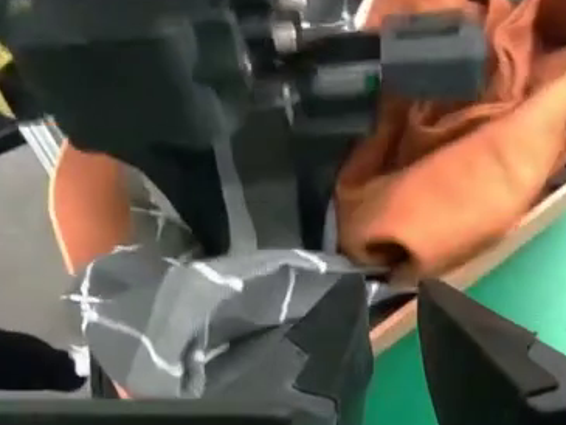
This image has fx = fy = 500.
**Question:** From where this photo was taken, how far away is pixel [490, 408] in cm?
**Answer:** 6.4 cm

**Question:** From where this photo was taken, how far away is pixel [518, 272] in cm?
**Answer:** 27.9 cm

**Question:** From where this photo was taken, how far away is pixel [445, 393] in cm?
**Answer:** 8.2 cm

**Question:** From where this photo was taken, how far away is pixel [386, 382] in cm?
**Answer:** 28.3 cm

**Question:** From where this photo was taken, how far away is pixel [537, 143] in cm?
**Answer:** 15.6 cm

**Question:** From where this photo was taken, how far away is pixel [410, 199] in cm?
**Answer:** 16.0 cm

